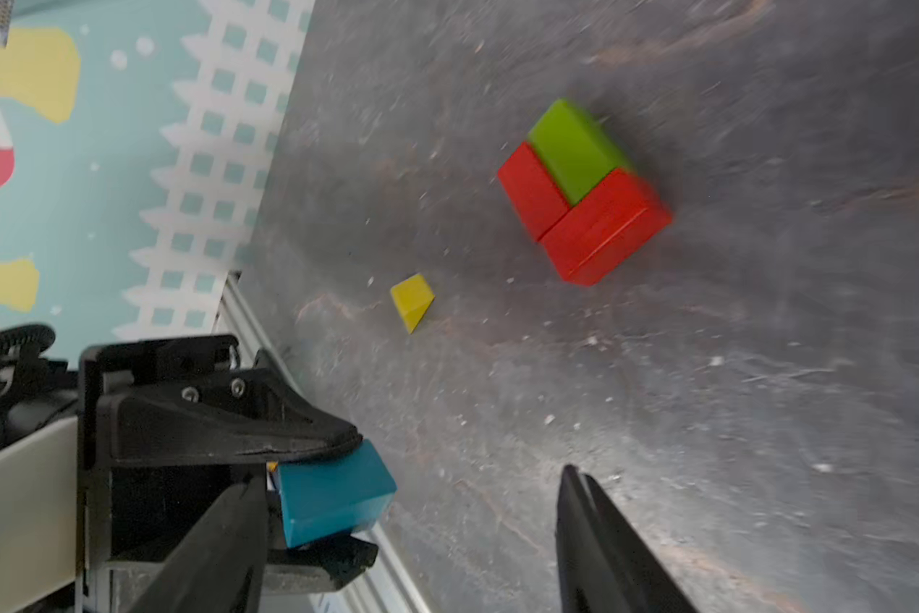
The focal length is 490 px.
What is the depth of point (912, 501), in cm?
18.1
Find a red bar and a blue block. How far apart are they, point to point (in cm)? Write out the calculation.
Red bar: at (532, 192), depth: about 30.4 cm
Blue block: at (335, 496), depth: about 13.6 cm
Gap across the image: about 14.2 cm
Depth gap = 30.4 - 13.6 = 16.8 cm
Straight-line distance = sqrt(gap across the image^2 + depth gap^2) = sqrt(14.2^2 + 16.8^2) = 22.0 cm
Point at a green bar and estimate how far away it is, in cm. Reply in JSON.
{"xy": [572, 144], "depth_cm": 28.7}
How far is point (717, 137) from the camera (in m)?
0.252
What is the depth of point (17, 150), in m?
0.622
